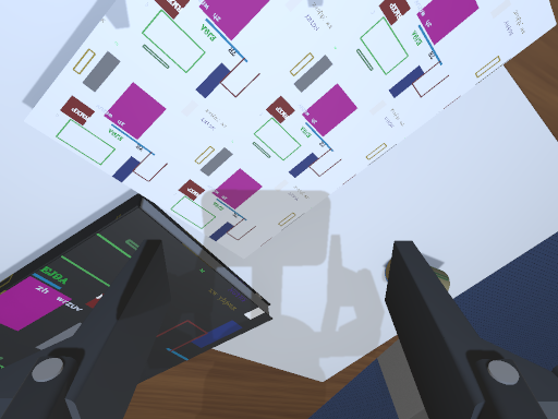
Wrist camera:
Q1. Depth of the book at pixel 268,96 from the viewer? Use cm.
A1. 19.7 cm.

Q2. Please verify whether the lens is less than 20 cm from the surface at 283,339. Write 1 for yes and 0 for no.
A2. 0

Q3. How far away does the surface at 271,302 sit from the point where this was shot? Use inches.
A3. 13.0 in.

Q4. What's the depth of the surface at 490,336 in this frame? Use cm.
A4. 237.7 cm.

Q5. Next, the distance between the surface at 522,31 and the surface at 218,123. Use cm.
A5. 16.5 cm.

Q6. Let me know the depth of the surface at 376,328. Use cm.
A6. 38.3 cm.

